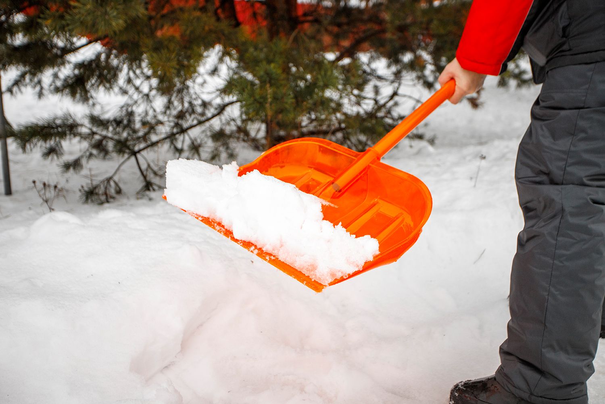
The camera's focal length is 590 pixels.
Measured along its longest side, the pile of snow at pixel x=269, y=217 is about 41 centimeters.
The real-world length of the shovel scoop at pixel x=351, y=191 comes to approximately 47 centimeters.
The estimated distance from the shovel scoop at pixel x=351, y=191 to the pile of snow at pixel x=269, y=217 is 26 centimeters.
